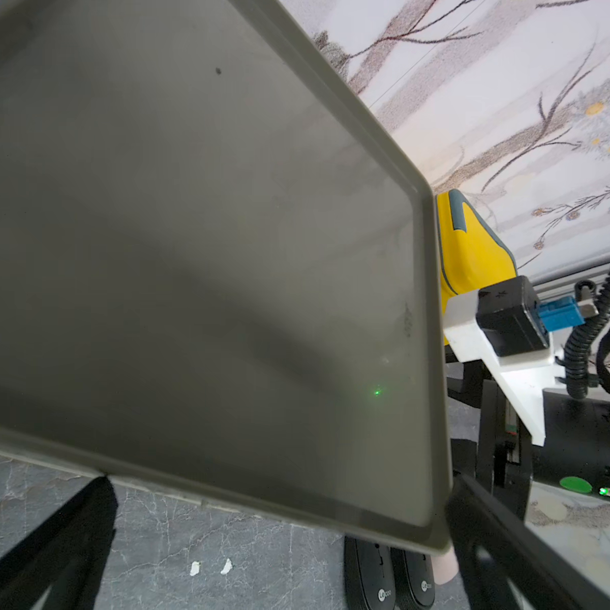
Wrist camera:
For the tool tip to get to the slim black mouse seen at [369, 581], move it 9.4 centimeters to the right, 30.8 centimeters down and 12.7 centimeters forward.
